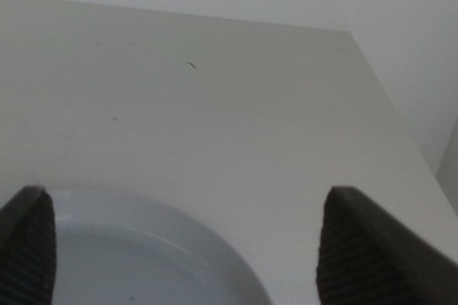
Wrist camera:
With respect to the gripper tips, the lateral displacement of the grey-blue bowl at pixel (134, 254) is 2.1 centimeters to the left.
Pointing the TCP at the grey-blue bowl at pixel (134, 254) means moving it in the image down.
